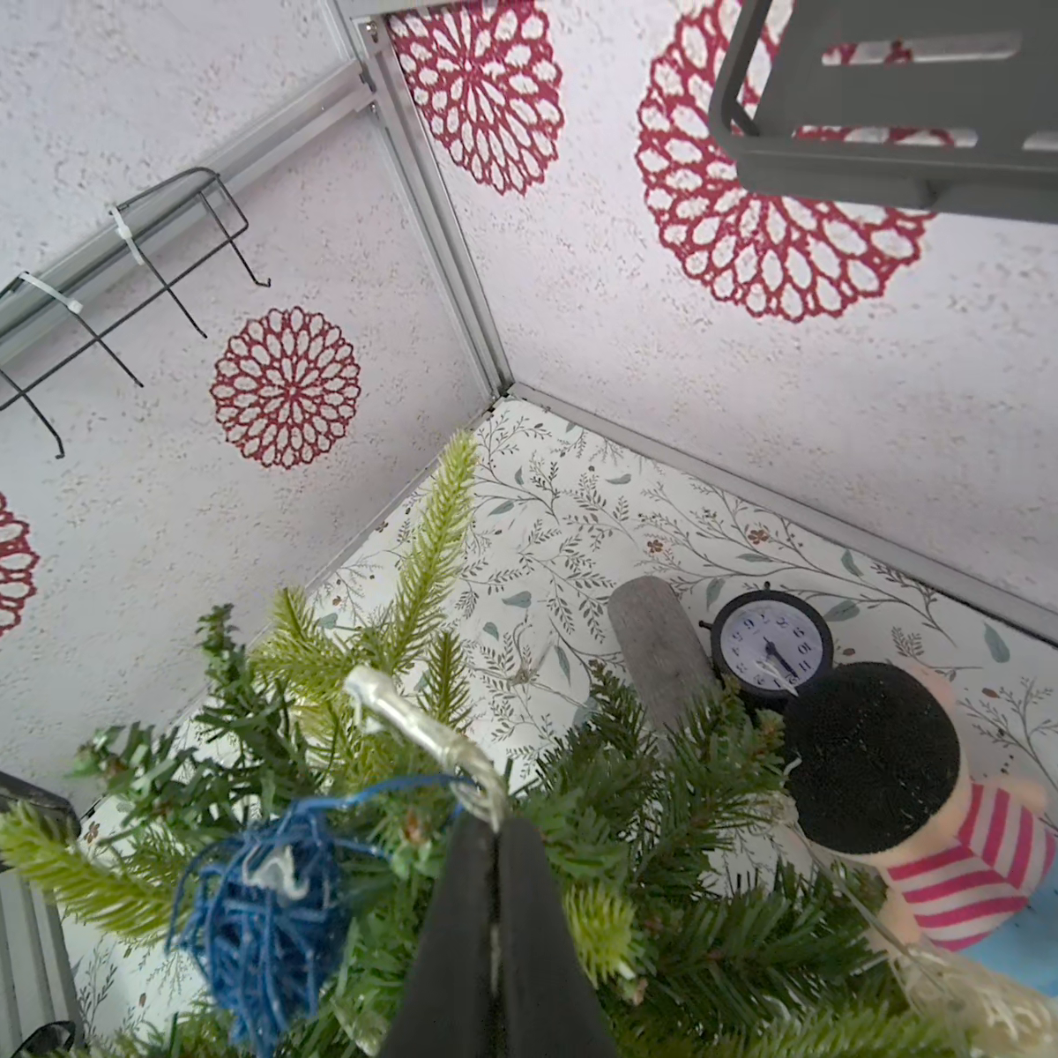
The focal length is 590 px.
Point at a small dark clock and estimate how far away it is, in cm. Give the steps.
Position in the image: (770, 637)
Opposite edges: (728, 675), (813, 609)
Size in pixels = sqrt((813 - 728)^2 + (675 - 609)^2) = 108 px
Actual size ≈ 8.1 cm
Depth = focal length * actual size / size in pixels = 590 * 8.1 / 108 = 44.2 cm
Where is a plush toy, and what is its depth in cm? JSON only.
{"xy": [993, 890], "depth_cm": 30.8}
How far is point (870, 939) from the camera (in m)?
0.218
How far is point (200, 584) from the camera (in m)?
0.683
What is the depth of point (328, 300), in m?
0.654
